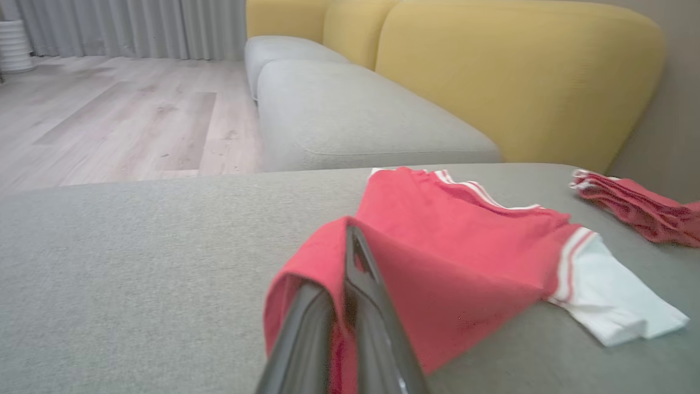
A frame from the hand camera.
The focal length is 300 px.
Prompt: Work out how far point 239,159 is from point 619,373. Use centimetres.
Response: around 130.4 centimeters

Prompt: In terms of distance from the camera, does point 276,105 exceed point 487,255?
Response: yep

Prompt: Which is nearer in depth, point 93,64 or point 145,322?
Response: point 145,322

